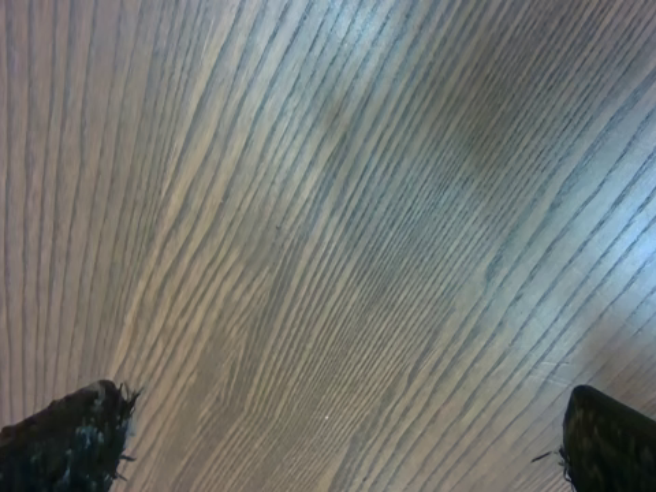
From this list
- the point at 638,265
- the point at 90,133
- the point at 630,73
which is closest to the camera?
the point at 630,73

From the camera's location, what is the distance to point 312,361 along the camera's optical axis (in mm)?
268

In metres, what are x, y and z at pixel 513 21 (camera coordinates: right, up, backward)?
(0.074, 0.090, -0.172)

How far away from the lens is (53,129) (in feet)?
0.776

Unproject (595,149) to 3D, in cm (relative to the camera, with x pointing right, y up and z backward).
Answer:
(11.6, 4.2, -18.5)

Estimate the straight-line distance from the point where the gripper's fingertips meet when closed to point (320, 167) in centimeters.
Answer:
14.1

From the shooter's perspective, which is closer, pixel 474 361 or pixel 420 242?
pixel 420 242

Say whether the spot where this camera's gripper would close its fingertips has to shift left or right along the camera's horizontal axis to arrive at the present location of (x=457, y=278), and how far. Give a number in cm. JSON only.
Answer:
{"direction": "right", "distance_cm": 6.2}

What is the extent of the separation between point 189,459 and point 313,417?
4.48 inches

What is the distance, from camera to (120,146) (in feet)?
0.767

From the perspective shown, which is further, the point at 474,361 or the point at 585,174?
the point at 474,361

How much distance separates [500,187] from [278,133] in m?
0.107

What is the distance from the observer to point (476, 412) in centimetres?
26.0

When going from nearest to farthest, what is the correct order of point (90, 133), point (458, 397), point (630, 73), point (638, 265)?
1. point (630, 73)
2. point (638, 265)
3. point (90, 133)
4. point (458, 397)

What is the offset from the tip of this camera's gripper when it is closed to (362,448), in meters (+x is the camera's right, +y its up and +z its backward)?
(0.018, -0.100, -0.197)

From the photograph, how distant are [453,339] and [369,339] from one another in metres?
0.046

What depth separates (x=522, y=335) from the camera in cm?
23.1

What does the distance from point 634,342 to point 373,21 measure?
0.667 ft

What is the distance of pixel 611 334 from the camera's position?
0.220m

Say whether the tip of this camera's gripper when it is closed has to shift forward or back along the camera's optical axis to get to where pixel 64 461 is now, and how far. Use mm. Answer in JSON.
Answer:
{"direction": "back", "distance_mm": 18}

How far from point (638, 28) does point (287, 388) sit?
10.11 inches

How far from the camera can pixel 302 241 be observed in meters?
0.235

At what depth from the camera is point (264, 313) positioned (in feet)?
0.853

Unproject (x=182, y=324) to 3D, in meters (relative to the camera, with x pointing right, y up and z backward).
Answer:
(-0.089, -0.048, -0.277)

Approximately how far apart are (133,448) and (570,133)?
1.177 feet

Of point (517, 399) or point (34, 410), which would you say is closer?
point (517, 399)

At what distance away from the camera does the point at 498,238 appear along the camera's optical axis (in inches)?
8.32
